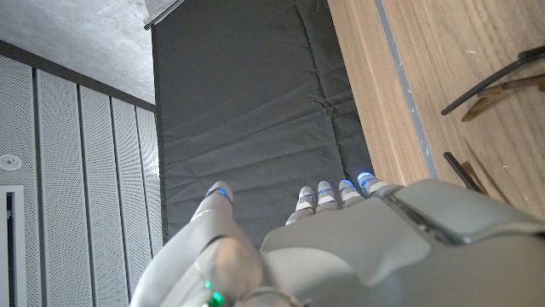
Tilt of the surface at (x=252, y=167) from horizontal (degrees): 85
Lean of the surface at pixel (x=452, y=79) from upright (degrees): 90
